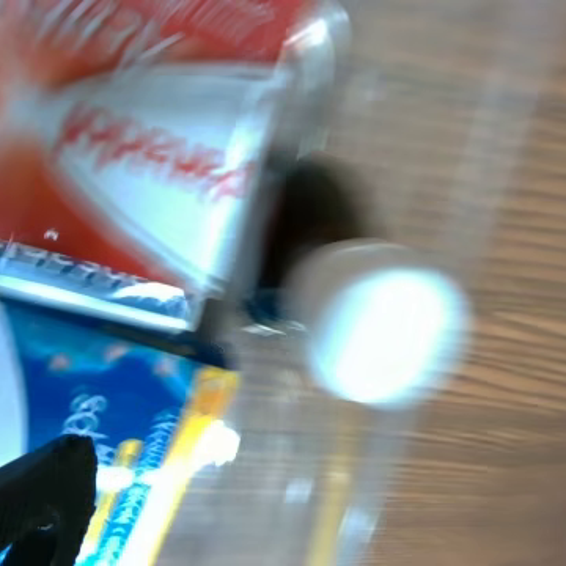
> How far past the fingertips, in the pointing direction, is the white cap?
0.017 m.
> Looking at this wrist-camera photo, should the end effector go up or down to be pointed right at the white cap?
Up.
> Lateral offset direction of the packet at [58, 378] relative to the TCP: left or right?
Left.
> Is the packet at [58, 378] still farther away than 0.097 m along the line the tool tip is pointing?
Nope.
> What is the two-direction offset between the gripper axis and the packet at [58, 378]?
0.089 m left, then 0.026 m down.
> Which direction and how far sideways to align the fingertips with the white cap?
0.009 m right.
